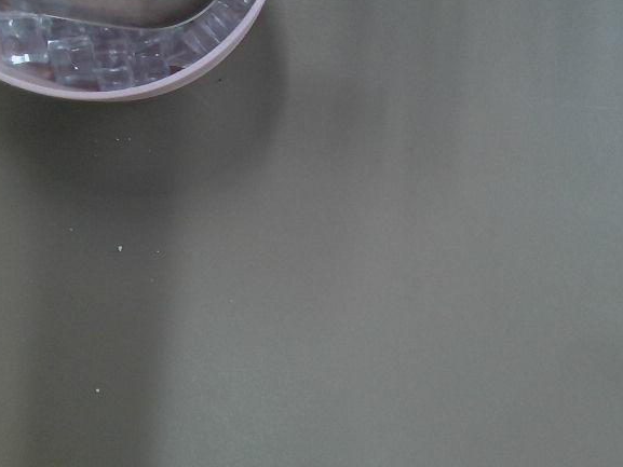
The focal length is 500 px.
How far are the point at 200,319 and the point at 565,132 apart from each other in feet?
0.950

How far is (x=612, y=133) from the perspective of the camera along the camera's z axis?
35.8 centimetres

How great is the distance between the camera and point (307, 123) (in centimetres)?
34.3

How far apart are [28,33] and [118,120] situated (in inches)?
2.97

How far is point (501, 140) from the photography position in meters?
0.352

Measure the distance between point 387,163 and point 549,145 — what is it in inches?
4.64

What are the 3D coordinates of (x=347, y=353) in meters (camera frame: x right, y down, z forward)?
(0.025, 0.084, 0.349)

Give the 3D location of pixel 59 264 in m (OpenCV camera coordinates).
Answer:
(-0.168, 0.021, 0.335)

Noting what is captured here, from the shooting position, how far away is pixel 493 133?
1.155 feet

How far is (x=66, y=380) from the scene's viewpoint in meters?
0.337

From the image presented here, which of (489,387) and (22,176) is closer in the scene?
(22,176)

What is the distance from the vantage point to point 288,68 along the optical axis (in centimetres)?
34.1

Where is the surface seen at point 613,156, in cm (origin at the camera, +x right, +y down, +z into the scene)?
(21.8, -5.5, 35.8)

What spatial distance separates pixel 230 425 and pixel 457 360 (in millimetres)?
165

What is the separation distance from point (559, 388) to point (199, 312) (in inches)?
10.39

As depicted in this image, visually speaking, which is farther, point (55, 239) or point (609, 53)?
point (609, 53)

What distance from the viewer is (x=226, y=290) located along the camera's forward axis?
343 mm

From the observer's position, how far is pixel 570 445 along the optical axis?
0.362 m

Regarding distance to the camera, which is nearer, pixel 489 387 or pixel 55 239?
pixel 55 239

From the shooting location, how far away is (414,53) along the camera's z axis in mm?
347

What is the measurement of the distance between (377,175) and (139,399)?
0.224 metres
